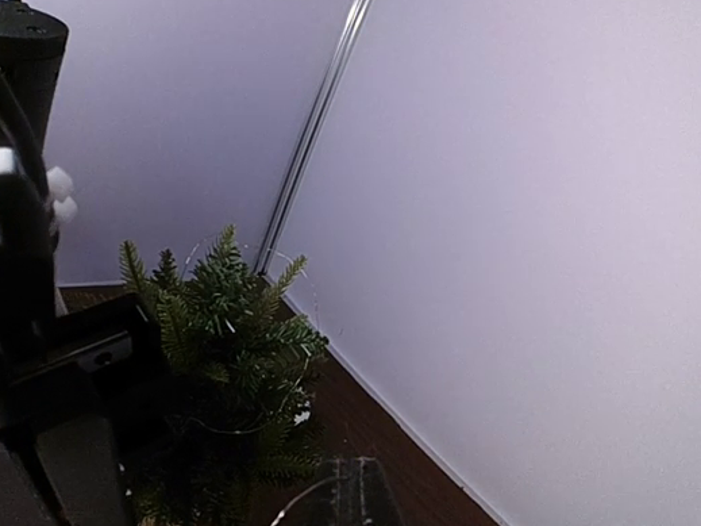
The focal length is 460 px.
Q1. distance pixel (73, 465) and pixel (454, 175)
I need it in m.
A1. ~0.779 meters.

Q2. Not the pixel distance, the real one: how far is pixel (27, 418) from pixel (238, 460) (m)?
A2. ~0.322 meters.

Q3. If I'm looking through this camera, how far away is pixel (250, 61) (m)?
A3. ~0.850 meters.

